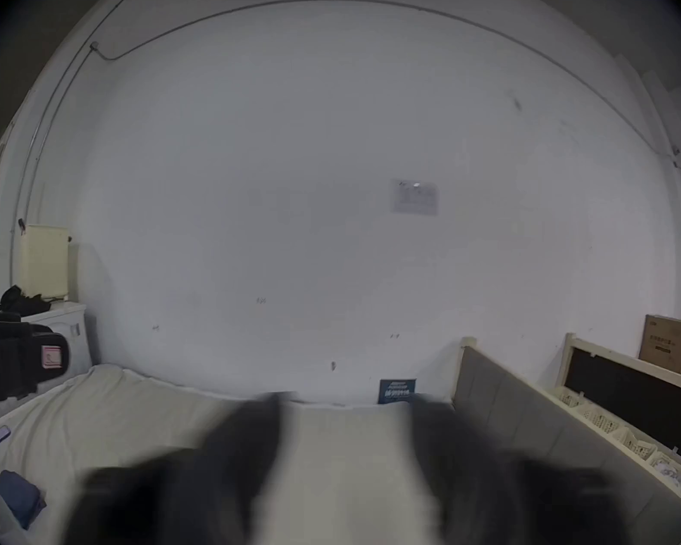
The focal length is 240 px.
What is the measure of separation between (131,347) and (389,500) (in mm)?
1526

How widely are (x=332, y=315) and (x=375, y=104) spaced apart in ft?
3.472

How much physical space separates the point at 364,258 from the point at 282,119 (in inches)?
31.60

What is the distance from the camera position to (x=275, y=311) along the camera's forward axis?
1.062 meters

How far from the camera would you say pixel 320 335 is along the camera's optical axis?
3.487 feet

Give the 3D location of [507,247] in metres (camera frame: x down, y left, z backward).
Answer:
(-0.142, -0.850, -1.059)

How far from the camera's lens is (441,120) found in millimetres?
1048

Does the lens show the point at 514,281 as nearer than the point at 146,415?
No

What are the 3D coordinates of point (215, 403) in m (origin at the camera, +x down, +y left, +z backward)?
(0.562, 0.553, -0.883)

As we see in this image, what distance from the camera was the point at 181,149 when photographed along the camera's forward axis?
1.052 m

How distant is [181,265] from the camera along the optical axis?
3.485 ft

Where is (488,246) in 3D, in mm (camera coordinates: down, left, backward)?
(-138, -726, -1059)

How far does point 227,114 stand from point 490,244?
4.965ft

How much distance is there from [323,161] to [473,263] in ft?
2.774

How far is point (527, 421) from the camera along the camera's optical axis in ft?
1.503

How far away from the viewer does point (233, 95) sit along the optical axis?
104.5cm

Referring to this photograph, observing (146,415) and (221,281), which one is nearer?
(146,415)

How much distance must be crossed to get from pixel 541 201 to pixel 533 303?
585 mm

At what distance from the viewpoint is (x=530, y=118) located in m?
1.037

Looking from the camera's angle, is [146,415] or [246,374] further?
[246,374]

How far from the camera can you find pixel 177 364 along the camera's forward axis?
1.065 meters
